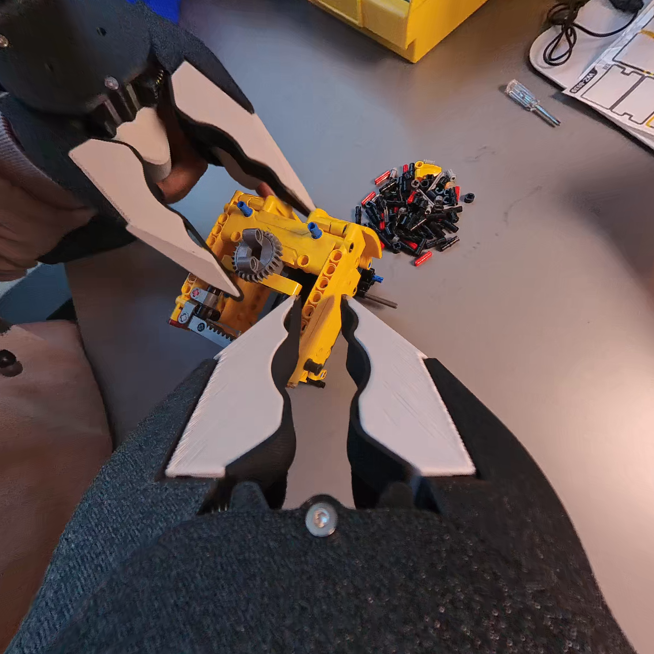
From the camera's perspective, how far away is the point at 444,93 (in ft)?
0.940

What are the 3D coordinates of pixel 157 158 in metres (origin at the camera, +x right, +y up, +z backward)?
(-0.102, 0.102, -0.177)

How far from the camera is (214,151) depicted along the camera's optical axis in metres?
0.184

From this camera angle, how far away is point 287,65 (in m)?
0.346

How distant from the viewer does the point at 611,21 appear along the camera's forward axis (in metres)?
0.259

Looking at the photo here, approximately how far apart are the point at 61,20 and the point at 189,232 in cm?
10.4

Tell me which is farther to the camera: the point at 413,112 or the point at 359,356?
the point at 413,112

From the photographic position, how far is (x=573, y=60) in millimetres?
259

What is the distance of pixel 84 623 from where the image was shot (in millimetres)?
40

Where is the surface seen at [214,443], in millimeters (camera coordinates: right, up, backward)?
(-26, -27, -68)

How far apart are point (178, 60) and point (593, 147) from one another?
30.6 centimetres

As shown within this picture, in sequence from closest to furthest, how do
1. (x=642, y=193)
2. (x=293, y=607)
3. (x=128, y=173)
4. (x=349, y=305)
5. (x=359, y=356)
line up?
(x=293, y=607) → (x=359, y=356) → (x=349, y=305) → (x=128, y=173) → (x=642, y=193)

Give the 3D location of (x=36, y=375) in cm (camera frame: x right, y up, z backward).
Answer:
(-23.4, -3.9, -23.5)

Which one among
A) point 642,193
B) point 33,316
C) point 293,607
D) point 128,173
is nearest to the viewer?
point 293,607

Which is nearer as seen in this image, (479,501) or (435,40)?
(479,501)

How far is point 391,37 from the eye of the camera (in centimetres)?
27.9

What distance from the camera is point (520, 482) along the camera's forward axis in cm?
6.1

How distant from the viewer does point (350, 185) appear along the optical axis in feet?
0.935

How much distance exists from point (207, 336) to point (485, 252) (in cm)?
21.9

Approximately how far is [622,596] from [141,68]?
15.28 inches

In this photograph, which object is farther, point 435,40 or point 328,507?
point 435,40

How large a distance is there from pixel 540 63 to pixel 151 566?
0.412m

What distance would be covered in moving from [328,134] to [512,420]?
0.311 m
